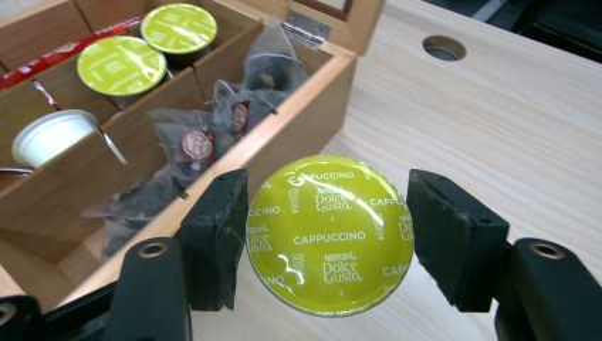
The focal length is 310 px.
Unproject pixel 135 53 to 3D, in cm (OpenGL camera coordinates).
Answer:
(-11.3, 8.1, -21.1)

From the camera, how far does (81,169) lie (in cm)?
17.1

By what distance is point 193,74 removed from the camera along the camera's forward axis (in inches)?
7.99

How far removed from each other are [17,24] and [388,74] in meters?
0.314

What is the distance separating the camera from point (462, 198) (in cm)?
7.8

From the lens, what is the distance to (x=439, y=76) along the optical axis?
32.3 centimetres

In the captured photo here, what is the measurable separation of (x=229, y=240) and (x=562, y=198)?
27.5cm

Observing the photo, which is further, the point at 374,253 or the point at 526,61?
the point at 526,61

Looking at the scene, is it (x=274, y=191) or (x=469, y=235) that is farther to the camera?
(x=274, y=191)

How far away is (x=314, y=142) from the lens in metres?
0.235

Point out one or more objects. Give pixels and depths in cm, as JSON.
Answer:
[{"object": "green Cappuccino capsule", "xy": [327, 237], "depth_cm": 8.6}, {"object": "white capsule", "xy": [54, 134], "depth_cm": 19.1}]

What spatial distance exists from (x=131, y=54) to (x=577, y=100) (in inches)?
16.06

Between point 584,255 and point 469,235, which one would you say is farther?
point 584,255

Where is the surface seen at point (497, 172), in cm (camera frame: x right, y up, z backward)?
(16.4, -0.1, -25.4)

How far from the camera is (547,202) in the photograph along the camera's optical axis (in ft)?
0.776

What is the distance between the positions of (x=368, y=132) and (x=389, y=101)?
48 mm

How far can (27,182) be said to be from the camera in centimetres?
15.1

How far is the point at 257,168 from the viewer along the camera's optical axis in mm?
176
